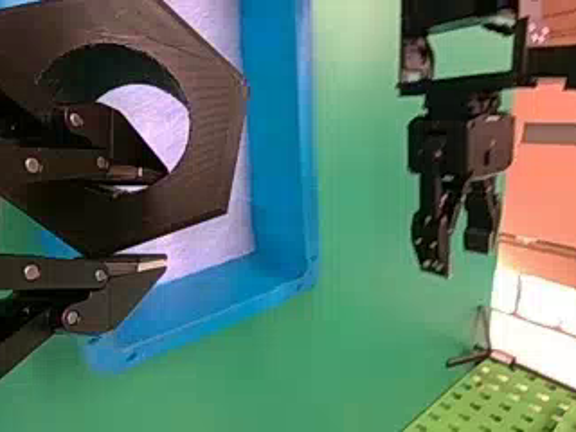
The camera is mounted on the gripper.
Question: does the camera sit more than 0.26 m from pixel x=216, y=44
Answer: yes

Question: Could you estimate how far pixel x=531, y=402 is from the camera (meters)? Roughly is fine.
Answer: about 0.87 m

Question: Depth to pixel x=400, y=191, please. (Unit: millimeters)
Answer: about 672 mm

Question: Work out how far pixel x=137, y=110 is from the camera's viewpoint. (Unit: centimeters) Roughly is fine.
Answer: about 38 cm

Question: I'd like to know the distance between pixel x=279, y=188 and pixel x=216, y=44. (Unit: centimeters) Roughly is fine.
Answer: about 16 cm

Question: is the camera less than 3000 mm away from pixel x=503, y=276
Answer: yes

